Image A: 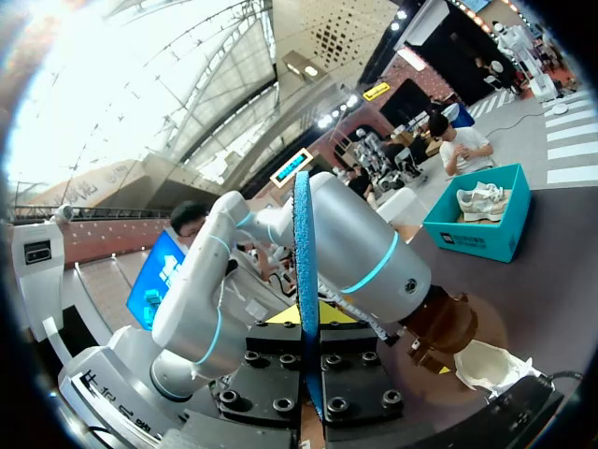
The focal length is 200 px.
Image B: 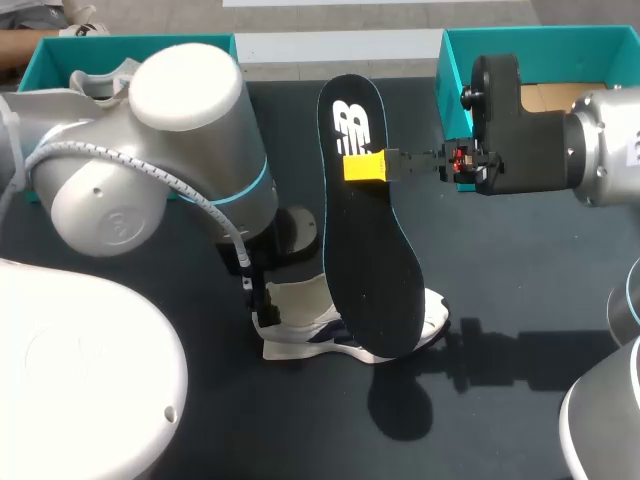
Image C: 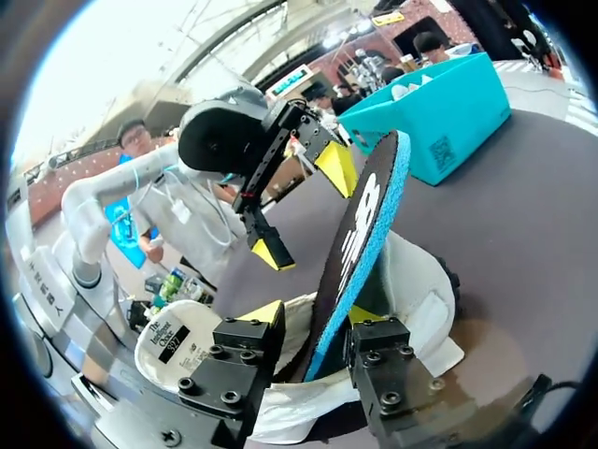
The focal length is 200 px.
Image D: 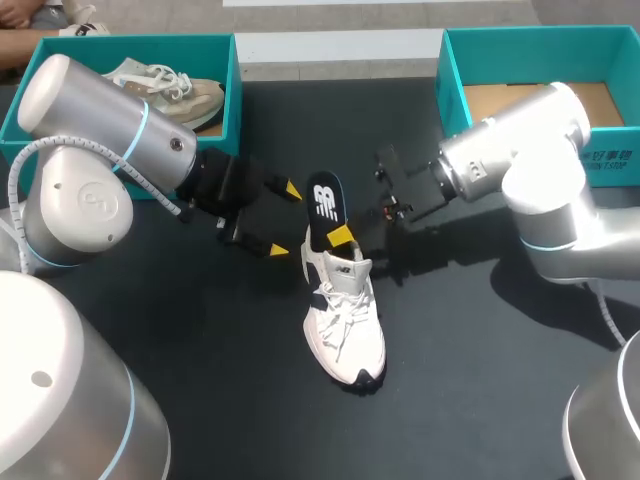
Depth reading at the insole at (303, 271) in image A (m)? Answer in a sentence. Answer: The insole at (303, 271) in image A sits 0.09 m from the camera.
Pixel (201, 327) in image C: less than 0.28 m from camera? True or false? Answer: True
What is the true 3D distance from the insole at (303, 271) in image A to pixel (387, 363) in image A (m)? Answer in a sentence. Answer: Measured in 3D, the distance from the insole at (303, 271) in image A to pixel (387, 363) in image A is 0.58 m.
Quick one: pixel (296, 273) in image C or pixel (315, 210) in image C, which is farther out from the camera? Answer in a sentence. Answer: In terms of distance to the camera, between pixel (315, 210) in image C and pixel (296, 273) in image C the larger belongs to pixel (315, 210) in image C.
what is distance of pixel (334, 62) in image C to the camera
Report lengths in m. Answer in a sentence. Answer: Pixel (334, 62) in image C sits 4.83 m from the camera.
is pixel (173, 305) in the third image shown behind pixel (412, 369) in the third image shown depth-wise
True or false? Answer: True
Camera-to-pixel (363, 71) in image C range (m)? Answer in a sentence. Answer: From where the picture was taken, pixel (363, 71) in image C is about 3.31 m away.
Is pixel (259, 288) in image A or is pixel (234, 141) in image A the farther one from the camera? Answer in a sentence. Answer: Of pixel (259, 288) in image A and pixel (234, 141) in image A, the more distant from the viewpoint is pixel (234, 141) in image A.
